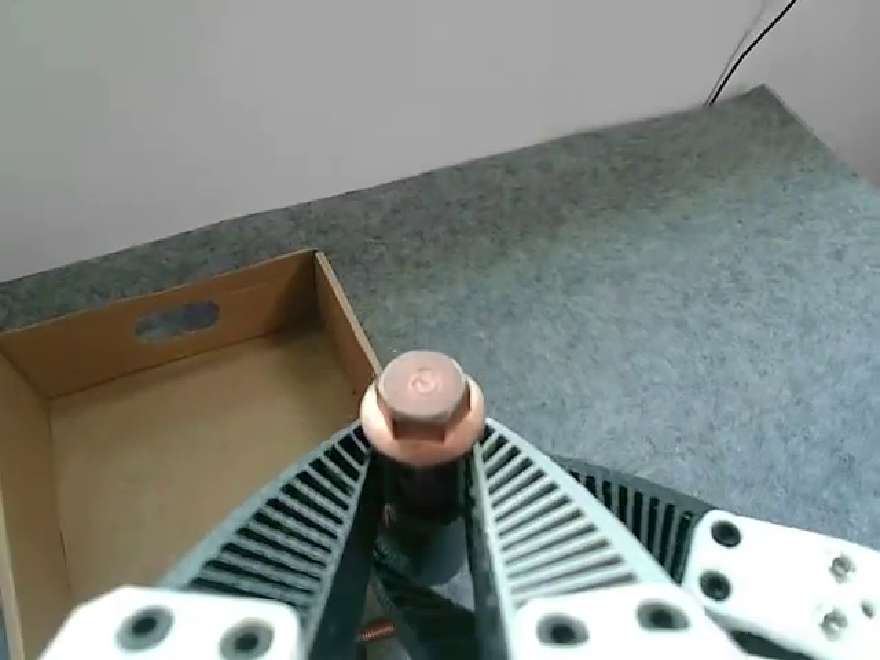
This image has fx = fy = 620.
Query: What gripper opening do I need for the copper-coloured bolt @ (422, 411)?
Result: Approx. 0.020 meters.
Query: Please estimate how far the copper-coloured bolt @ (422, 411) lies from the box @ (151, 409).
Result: Approx. 0.324 meters.
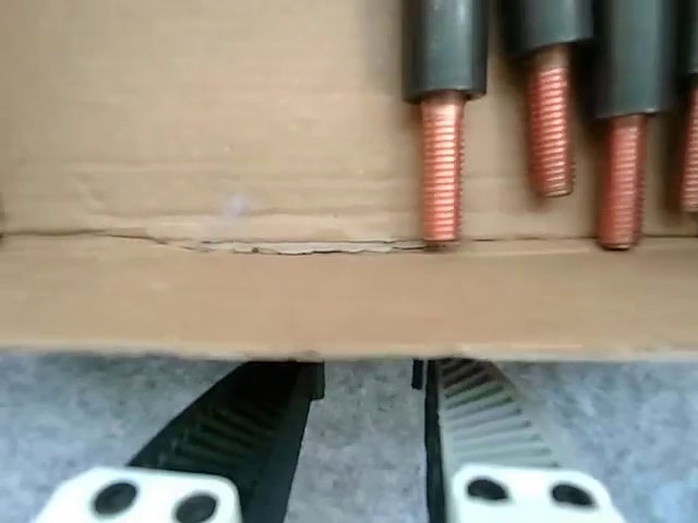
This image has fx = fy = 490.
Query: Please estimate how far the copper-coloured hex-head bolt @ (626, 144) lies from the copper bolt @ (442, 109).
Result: Approx. 0.041 meters.
